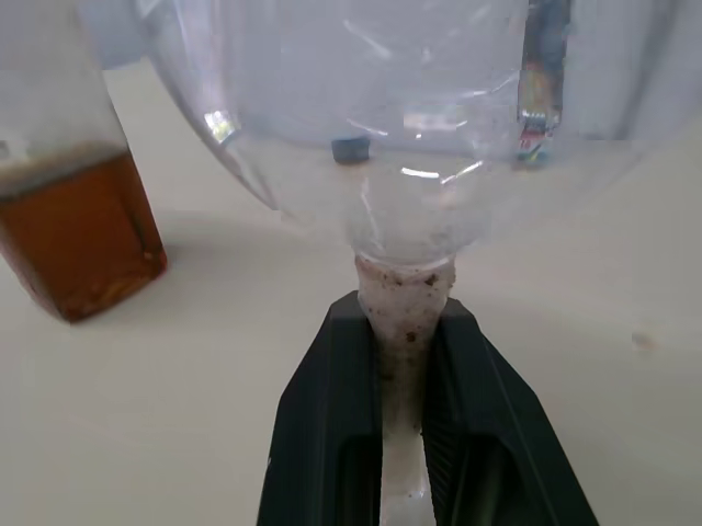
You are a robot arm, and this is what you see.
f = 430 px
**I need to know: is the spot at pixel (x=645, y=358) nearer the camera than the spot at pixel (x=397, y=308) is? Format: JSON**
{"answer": false}

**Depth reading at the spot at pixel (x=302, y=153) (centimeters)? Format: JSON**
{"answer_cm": 10.6}

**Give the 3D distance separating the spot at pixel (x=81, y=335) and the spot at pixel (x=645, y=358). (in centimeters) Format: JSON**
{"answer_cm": 24.1}

